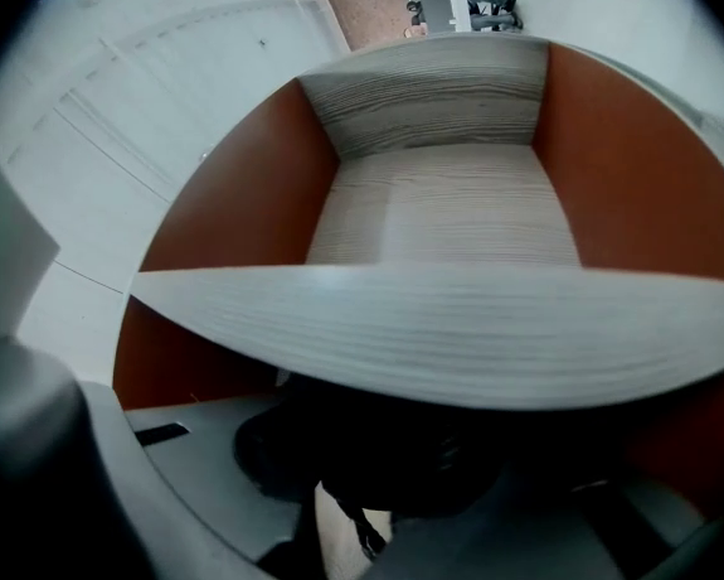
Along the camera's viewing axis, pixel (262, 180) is 13.9 centimetres out.
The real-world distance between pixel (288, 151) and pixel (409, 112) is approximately 14.3 centimetres.
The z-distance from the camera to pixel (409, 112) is 16.4 centimetres.
